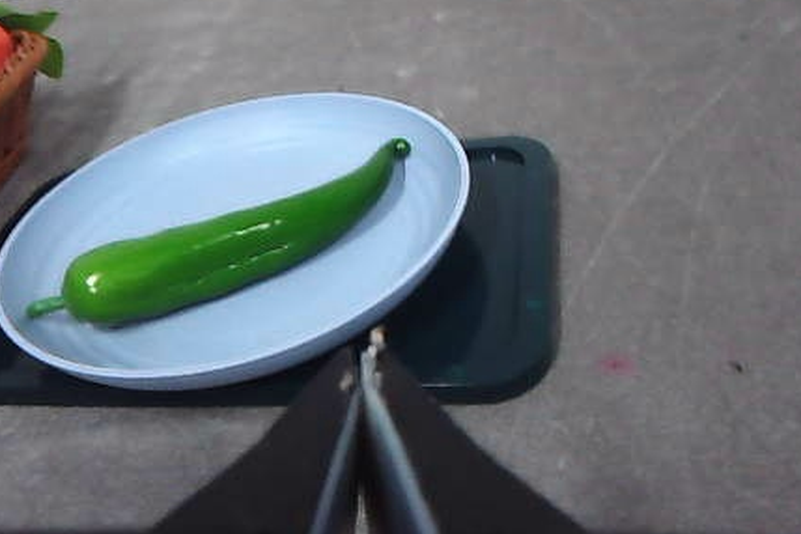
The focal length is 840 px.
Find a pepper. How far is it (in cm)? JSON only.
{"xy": [126, 281], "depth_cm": 32.0}
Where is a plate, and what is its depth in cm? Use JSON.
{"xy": [224, 159], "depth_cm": 42.4}
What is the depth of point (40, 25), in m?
0.502
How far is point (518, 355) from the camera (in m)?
0.284
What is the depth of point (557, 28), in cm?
50.7
